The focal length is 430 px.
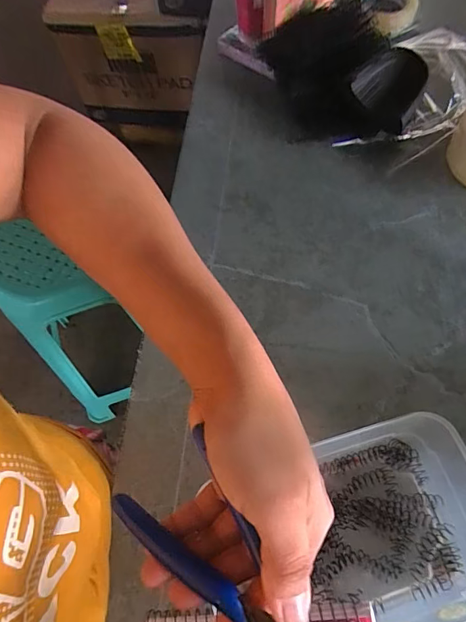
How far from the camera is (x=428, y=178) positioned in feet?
1.96

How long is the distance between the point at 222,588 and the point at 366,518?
0.747 ft

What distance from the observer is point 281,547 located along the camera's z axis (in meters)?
0.16

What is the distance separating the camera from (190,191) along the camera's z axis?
64.0cm

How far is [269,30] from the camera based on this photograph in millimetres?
665

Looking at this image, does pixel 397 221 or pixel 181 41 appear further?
pixel 181 41

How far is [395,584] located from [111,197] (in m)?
0.38

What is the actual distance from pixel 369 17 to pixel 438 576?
0.77 m

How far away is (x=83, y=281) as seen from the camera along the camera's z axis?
869mm

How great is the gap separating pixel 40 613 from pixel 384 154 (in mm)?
635

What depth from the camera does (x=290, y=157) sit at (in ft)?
2.00

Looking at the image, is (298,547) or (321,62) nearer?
(298,547)

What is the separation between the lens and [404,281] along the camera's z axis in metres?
0.50

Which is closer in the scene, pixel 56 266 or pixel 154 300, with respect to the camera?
pixel 154 300

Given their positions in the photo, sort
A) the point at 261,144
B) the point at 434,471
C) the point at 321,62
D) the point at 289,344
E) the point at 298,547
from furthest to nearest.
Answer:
1. the point at 321,62
2. the point at 261,144
3. the point at 289,344
4. the point at 434,471
5. the point at 298,547

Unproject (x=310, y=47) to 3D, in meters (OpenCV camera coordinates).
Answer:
(0.121, -0.398, 0.686)

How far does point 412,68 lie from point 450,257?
28.8 centimetres

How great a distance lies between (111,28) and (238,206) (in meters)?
1.41

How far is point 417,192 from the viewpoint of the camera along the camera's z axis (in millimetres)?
586

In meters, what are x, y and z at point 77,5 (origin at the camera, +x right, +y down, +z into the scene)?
(-0.644, -1.264, 1.948)

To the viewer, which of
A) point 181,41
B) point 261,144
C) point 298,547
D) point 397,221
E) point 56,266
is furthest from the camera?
point 181,41

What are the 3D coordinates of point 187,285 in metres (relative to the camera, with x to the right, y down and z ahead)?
(-0.023, -0.012, 0.222)

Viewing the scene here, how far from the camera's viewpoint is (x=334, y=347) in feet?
1.52
